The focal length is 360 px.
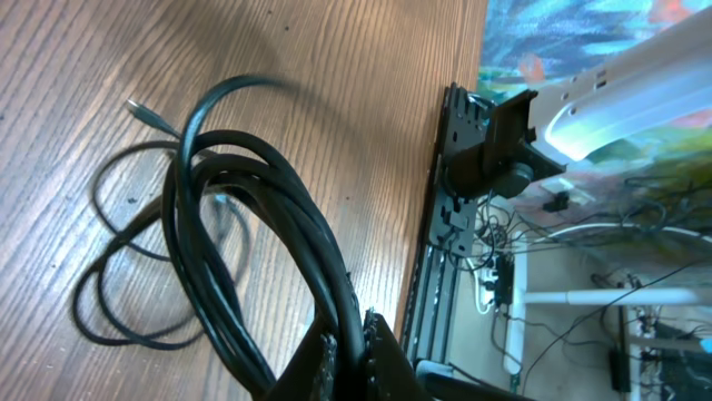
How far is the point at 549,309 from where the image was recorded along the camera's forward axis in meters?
1.849

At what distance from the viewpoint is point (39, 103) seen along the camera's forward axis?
0.300 meters

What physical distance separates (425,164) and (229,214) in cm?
26.5

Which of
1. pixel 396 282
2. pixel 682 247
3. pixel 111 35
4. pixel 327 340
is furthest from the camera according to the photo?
pixel 682 247

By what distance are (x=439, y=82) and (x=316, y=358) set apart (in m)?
0.534

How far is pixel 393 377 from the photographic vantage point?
6.2 centimetres

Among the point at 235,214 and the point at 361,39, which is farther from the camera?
the point at 361,39

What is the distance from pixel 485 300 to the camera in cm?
160.0

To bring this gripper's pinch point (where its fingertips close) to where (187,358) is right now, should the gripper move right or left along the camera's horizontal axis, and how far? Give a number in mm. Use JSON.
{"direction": "left", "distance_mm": 146}

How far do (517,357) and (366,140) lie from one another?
1589mm

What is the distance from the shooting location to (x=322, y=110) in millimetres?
431

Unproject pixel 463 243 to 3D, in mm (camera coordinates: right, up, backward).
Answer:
(135, -54, -460)

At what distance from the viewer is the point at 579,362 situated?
189.4cm

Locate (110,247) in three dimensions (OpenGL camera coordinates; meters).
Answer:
(-0.207, -0.039, -0.301)

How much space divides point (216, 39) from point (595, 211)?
1.698m

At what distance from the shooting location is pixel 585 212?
160.5cm

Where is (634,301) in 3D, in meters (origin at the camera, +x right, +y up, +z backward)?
(1.160, -0.420, -1.496)

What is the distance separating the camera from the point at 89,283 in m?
0.289

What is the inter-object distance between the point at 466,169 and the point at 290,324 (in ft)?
0.838

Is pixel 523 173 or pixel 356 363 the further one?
pixel 523 173

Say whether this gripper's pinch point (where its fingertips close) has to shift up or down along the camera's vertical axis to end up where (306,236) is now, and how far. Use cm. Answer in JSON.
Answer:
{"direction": "up", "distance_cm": 2.4}

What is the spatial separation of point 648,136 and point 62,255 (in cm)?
139.0

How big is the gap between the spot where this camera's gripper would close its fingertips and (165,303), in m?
0.278

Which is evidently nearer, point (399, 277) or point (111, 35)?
point (111, 35)

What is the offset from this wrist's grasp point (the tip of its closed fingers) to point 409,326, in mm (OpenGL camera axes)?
(61, -110, -317)

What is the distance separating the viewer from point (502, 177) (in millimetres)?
366

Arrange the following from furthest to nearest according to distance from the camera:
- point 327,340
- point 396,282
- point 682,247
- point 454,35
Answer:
point 682,247 > point 454,35 > point 396,282 > point 327,340
